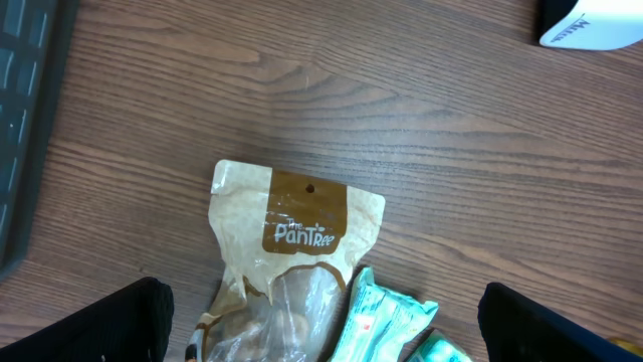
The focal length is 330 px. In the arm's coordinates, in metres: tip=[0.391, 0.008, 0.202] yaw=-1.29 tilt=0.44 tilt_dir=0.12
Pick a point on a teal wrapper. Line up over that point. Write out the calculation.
Teal wrapper: at (434, 347)
Spot straight below the gripper: (305, 221)
Error right in the picture ≈ 0.118 m
Error up in the picture ≈ -0.118 m
Picture right, in the arm's axes = (cos(yaw), sin(yaw)) = (cos(-1.29), sin(-1.29)) = (0.277, -0.961)
Picture up, in the arm's axes = (-sin(yaw), cos(yaw)) = (0.961, 0.277)
Move = error right × picture right + error up × picture up = 0.118 × (0.277, -0.961) + (-0.118) × (0.961, 0.277) = (-0.081, -0.146) m
Goal = tip + move = (0.391, 0.008) + (-0.081, -0.146) = (0.310, -0.138) m
Distance to move = √((-0.081)² + (-0.146)²) = 0.167 m
Lined up before moving (within 0.02 m)? 0.167 ≥ 0.02, so no
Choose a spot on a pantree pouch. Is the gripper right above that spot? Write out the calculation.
Pantree pouch: at (295, 222)
Spot straight below the gripper: (305, 221)
Error right in the picture ≈ -0.008 m
Error up in the picture ≈ -0.001 m
Picture right, in the arm's axes = (cos(yaw), sin(yaw)) = (cos(-1.29), sin(-1.29)) = (0.277, -0.961)
Picture up, in the arm's axes = (-sin(yaw), cos(yaw)) = (0.961, 0.277)
Move = error right × picture right + error up × picture up = -0.008 × (0.277, -0.961) + (-0.001) × (0.961, 0.277) = (-0.003, 0.007) m
Goal = tip + move = (0.391, 0.008) + (-0.003, 0.007) = (0.388, 0.015) m
Distance to move = √((-0.003)² + 0.007²) = 0.008 m
Lined up (within 0.02 m)? 0.008 < 0.02, so yes
